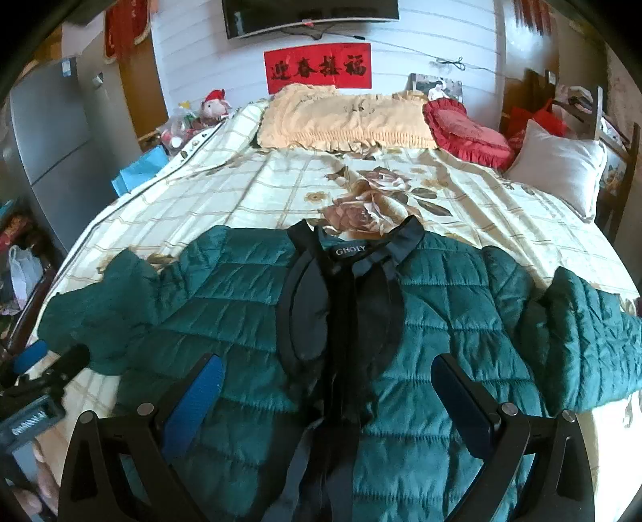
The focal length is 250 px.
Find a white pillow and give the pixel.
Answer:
[558,161]

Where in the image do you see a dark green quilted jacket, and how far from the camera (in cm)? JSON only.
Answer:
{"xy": [462, 321], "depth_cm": 21.0}

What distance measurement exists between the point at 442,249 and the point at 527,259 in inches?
6.11

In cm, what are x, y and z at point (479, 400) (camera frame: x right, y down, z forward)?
(5.4, 4.0, 6.6)

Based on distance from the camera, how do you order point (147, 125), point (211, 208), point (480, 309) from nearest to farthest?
point (480, 309), point (211, 208), point (147, 125)

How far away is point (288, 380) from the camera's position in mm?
187

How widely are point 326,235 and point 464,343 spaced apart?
0.671 ft

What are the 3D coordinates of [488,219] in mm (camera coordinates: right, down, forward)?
(278, -110, 339)

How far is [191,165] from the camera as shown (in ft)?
2.315

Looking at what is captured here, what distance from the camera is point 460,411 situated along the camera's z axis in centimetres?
7.3

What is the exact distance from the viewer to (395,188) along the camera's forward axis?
0.433m

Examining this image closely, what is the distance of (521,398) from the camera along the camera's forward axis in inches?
5.79

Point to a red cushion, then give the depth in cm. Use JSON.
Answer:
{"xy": [466, 133], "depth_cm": 64.3}

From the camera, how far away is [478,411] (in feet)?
0.206

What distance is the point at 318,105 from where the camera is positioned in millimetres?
763

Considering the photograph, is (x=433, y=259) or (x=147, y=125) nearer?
(x=433, y=259)

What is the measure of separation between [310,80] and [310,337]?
1173mm

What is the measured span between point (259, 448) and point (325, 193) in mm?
411

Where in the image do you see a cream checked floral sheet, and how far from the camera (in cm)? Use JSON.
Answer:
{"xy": [321, 181], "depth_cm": 47.4}

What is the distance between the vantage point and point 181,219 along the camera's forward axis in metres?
0.435

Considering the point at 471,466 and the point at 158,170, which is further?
the point at 158,170

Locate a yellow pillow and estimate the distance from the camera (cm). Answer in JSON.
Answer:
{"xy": [341, 117], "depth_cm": 73.9}
